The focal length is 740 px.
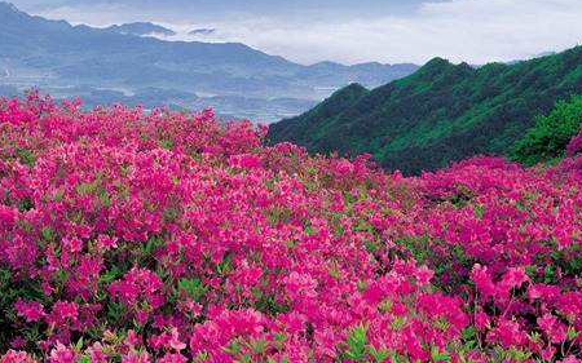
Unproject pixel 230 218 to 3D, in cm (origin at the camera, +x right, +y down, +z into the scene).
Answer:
(-39, 25, 485)

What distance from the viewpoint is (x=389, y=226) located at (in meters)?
6.83

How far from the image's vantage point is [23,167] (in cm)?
563

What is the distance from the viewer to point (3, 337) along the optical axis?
15.4ft

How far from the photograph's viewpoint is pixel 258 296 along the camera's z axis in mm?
4275

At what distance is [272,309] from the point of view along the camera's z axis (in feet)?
14.5

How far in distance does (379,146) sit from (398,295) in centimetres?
6626

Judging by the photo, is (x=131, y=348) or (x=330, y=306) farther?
(x=330, y=306)

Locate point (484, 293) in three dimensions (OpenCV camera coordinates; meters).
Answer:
(1.15, 0.67, 4.49)

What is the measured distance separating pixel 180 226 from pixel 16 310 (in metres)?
1.11

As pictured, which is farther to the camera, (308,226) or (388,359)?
(308,226)

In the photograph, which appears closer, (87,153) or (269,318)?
(269,318)

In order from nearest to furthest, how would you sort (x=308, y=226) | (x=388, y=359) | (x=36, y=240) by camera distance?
(x=388, y=359) → (x=36, y=240) → (x=308, y=226)

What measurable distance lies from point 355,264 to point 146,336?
5.30 ft

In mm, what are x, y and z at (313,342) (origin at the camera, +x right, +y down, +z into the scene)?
(108, 778, 3592)

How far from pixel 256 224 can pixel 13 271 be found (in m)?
1.59

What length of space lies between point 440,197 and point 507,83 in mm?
65611

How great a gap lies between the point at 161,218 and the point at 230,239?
48 cm

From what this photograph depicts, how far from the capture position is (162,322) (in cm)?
409

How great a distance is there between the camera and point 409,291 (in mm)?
4106

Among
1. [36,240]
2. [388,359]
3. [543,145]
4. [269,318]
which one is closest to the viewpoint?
[388,359]

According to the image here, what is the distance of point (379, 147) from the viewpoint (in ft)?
227

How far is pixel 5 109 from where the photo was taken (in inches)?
419
